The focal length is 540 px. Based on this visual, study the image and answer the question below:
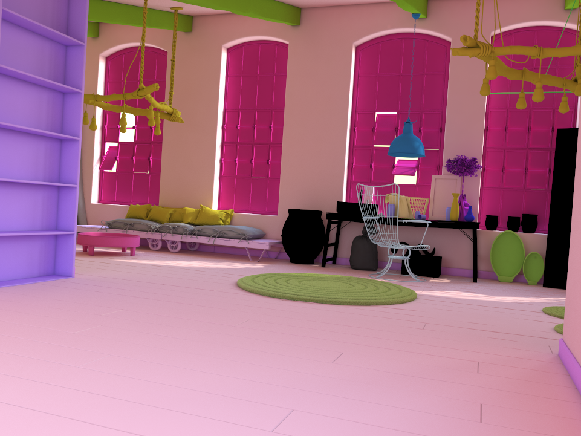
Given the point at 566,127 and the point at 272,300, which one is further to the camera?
the point at 566,127

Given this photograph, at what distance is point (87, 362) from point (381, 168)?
6555 mm

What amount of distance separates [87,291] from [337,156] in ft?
16.2

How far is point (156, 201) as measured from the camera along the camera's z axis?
393 inches

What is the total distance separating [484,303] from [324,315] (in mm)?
2056

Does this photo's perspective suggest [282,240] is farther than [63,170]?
Yes

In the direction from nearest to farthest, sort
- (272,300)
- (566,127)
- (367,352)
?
(367,352) < (272,300) < (566,127)

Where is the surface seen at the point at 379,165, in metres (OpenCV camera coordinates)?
(1.42, -0.83, 8.55)

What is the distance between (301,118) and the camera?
28.9 ft

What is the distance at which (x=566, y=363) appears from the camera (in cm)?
313

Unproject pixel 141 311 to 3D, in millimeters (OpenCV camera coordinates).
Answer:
(-1108, 694, 3990)

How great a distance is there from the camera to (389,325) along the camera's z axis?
159 inches

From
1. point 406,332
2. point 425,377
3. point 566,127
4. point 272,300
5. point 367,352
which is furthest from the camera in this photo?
point 566,127

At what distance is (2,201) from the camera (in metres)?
4.83

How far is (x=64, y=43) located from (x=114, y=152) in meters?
5.18

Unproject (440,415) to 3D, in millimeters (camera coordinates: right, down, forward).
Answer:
(633, 835, 2257)

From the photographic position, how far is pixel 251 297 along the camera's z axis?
16.2ft

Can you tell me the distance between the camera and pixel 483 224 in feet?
26.4

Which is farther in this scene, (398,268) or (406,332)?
(398,268)

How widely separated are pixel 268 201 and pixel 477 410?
7.08 metres

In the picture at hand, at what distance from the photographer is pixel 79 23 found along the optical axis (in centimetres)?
538

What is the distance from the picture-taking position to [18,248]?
503cm

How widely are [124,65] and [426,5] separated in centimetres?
565
